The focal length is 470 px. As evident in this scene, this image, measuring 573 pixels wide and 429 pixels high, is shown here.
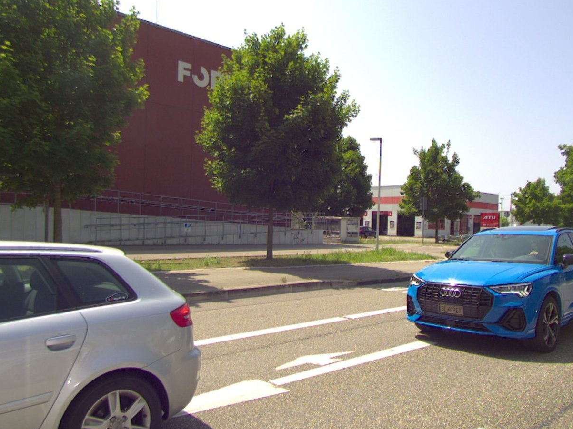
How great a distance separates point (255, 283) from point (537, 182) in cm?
5396

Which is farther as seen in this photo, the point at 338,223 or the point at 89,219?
the point at 338,223

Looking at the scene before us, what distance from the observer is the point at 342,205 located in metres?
40.5

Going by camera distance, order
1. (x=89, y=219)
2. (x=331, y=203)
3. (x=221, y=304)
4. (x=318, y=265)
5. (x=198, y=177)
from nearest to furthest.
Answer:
(x=221, y=304) < (x=318, y=265) < (x=89, y=219) < (x=198, y=177) < (x=331, y=203)

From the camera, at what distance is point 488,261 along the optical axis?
669 centimetres

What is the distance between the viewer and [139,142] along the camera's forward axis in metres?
26.3

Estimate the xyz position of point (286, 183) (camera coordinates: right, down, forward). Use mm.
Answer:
(10, -1011, 16240)

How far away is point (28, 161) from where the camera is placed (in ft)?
35.3

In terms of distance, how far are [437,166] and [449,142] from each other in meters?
2.18

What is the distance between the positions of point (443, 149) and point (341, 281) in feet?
96.7

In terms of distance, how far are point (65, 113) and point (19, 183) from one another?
6.93ft

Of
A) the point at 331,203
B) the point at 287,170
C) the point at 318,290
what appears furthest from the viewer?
the point at 331,203

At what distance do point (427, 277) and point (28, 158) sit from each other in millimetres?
9253

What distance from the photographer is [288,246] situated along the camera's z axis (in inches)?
1059

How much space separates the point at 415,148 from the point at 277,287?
31489 millimetres

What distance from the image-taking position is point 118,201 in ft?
78.2

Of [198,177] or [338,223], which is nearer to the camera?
[198,177]

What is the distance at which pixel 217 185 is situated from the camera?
1684 centimetres

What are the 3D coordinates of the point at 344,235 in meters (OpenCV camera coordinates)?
(4.04, 1.46, 33.37)

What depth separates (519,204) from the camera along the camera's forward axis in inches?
2202

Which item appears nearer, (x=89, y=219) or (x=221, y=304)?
(x=221, y=304)

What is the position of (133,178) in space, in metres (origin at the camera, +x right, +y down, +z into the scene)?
(-8.51, -1.95, 26.06)

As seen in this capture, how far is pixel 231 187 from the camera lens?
16745 mm
